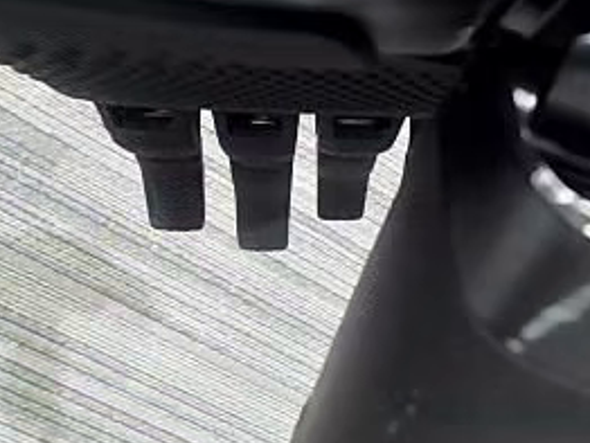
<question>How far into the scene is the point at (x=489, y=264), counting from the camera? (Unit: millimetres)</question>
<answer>About 61 millimetres.</answer>
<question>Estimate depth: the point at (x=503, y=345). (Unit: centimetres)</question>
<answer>About 6.1 centimetres.</answer>
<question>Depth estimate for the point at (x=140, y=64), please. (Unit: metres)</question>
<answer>About 0.073 metres.</answer>
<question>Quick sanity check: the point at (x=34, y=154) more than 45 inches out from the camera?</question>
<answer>No.</answer>
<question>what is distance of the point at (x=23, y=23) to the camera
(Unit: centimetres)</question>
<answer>About 6.4 centimetres.</answer>
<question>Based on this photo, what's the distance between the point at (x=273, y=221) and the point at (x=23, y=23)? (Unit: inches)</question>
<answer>About 5.5 inches.</answer>
